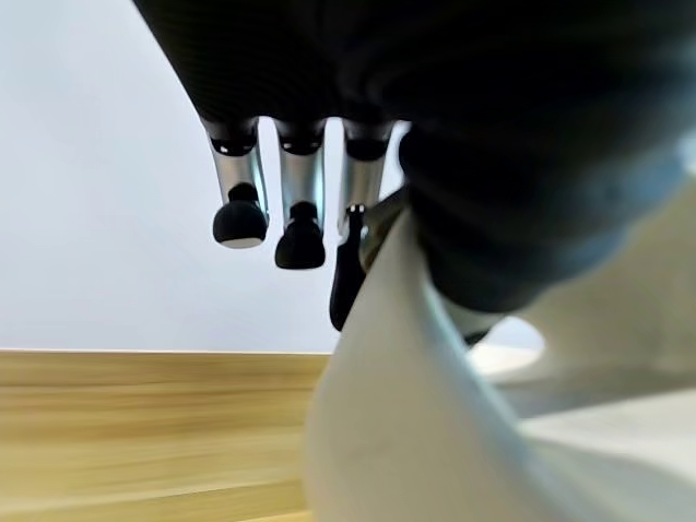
Out of pixel (184,406) and pixel (358,358), which is closer in?
A: pixel (184,406)
B: pixel (358,358)
=> B
If I'm looking through this camera, how far away is pixel (580,317)?
A: 11 cm
B: 23 cm
C: 5 cm
=> B
Is the distance from the camera to pixel (242,104) smaller than the distance from the camera to pixel (284,410)?
A: Yes
B: No
=> A
Is pixel (16,502) at a shallower depth than pixel (636,435)?
A: Yes
B: No
=> A
